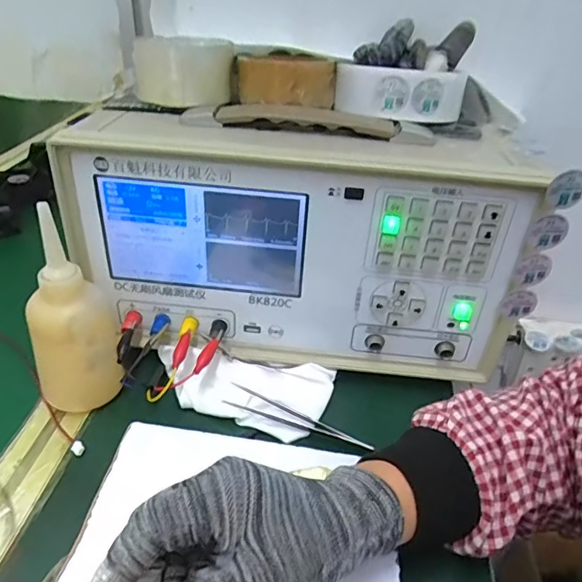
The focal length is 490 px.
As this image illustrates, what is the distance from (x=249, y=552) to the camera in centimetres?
23.2

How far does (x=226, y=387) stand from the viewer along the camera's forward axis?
1.321ft

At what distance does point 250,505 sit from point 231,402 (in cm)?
16.2

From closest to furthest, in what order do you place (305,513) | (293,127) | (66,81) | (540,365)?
(305,513), (293,127), (66,81), (540,365)

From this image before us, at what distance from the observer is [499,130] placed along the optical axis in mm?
417

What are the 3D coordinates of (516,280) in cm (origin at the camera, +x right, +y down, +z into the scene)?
(16.8, -0.8, 36.8)

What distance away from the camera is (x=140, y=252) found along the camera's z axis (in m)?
0.394

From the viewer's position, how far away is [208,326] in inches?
16.77

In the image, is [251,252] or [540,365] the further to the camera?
[540,365]

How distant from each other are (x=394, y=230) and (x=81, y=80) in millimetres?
378

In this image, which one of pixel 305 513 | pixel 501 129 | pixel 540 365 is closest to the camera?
pixel 305 513

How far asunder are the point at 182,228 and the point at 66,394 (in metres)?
0.156

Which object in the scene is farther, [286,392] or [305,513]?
[286,392]

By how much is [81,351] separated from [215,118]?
20.3 centimetres

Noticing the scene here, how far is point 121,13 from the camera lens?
0.457m

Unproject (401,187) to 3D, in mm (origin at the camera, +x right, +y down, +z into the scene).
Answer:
(76, -72, 341)

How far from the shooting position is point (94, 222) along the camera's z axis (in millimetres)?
382

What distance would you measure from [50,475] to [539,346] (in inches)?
20.09

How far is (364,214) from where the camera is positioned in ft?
1.171

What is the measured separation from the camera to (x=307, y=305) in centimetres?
40.6

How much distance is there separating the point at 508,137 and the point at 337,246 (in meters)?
0.171

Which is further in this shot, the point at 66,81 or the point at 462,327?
the point at 66,81

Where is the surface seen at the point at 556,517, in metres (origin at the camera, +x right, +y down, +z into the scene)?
(0.178, 0.153, 0.332)
